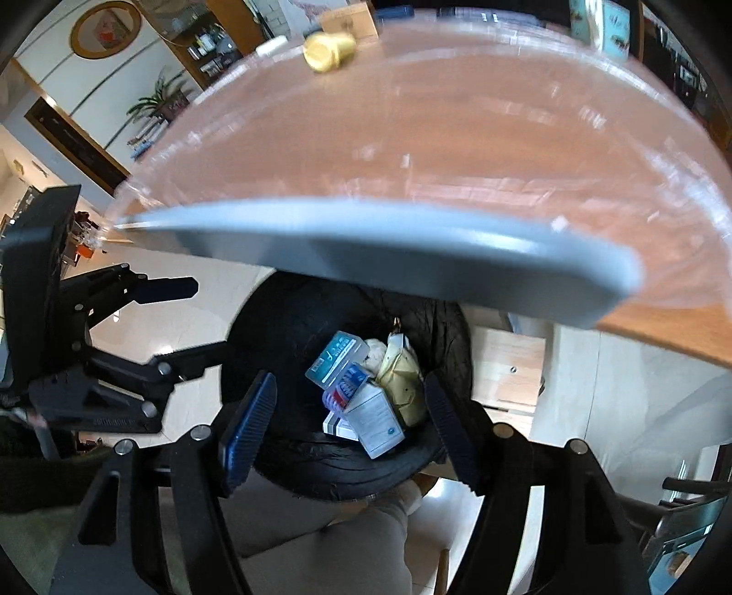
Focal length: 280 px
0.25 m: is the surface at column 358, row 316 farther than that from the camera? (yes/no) Yes
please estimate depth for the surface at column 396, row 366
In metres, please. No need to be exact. 0.36 m
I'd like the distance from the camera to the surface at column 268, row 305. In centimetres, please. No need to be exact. 30 cm
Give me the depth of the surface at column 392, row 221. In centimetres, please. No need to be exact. 7 cm
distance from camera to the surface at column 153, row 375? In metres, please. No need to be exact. 0.12 m
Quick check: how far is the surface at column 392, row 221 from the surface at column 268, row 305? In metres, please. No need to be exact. 0.25 m
